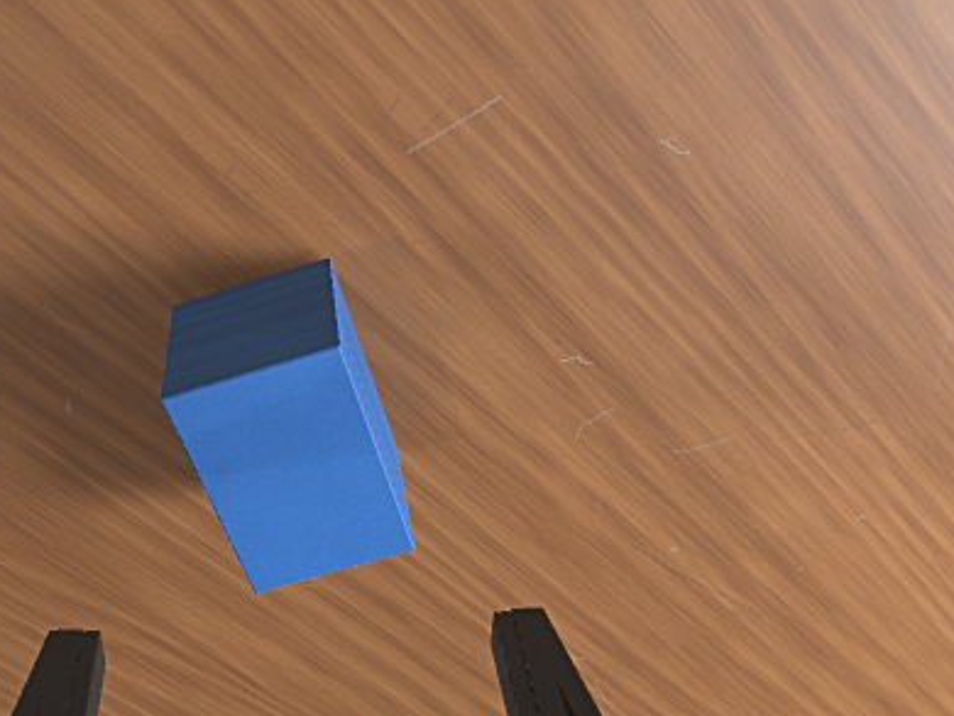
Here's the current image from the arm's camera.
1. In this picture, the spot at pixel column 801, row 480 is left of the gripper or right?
right
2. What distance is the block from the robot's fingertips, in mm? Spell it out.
thirty-five millimetres
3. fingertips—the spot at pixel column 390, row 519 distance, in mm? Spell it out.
thirty-nine millimetres
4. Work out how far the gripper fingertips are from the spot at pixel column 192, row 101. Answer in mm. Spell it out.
eighty-one millimetres
